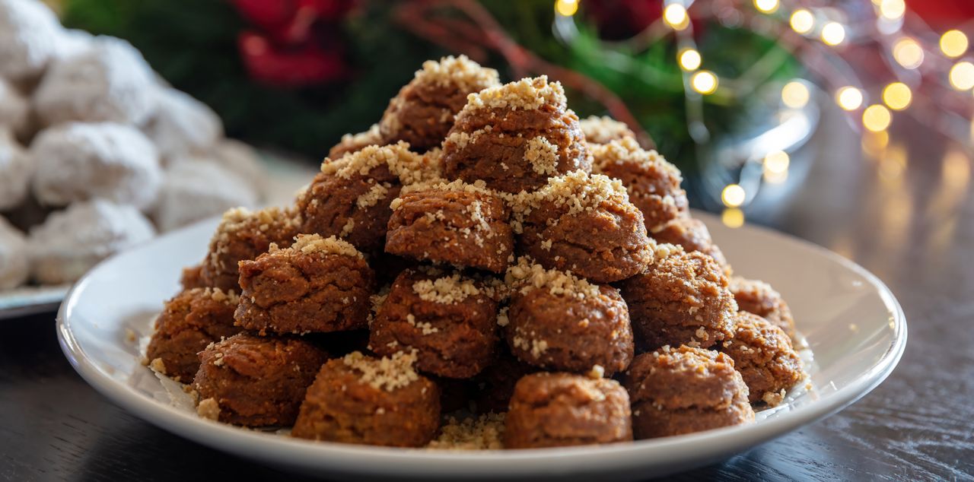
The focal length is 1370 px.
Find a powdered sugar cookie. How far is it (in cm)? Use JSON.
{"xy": [94, 165], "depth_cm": 56.5}
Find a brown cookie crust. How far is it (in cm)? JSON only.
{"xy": [369, 405], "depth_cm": 37.1}
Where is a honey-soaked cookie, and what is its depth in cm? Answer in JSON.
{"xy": [515, 136], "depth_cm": 41.4}
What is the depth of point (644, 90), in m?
0.686
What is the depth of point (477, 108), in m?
0.420
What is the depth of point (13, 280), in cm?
54.0
